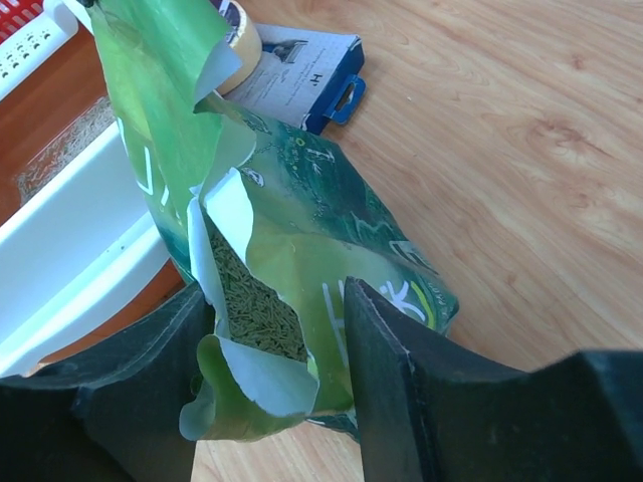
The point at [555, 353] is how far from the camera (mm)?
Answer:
291
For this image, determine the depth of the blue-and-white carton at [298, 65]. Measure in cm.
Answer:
42
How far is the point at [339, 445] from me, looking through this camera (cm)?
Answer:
30
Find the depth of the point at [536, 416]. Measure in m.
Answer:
0.04
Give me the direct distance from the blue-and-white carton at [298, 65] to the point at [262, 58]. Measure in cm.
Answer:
4
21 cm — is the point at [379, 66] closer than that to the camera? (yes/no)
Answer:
no
